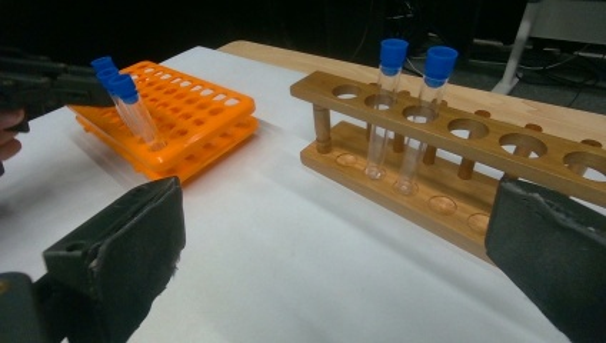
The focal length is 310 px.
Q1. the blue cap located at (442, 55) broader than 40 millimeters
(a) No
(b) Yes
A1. a

